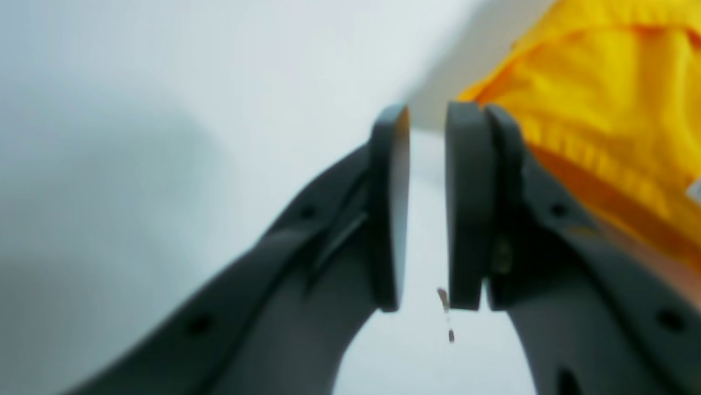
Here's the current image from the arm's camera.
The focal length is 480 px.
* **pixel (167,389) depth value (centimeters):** 5.8
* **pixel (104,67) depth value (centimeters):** 23.3
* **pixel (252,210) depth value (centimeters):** 21.8
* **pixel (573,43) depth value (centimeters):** 20.7
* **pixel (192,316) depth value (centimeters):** 7.0
